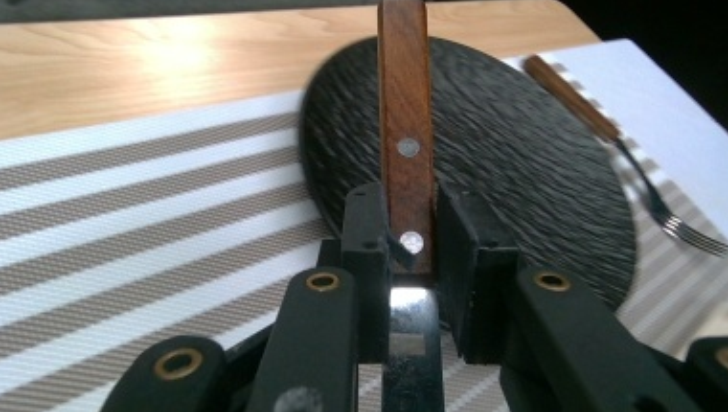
1. I'd like the distance from the camera to the surface at x=89, y=58.
(A) 150 mm
(B) 246 mm
B
2. the depth at the surface at x=301, y=85?
(A) 413 mm
(B) 138 mm
(C) 199 mm
(D) 287 mm
D
3. how far the surface at x=301, y=85 from the surface at x=96, y=137
(A) 133 mm
(B) 765 mm
(C) 238 mm
(D) 427 mm
A
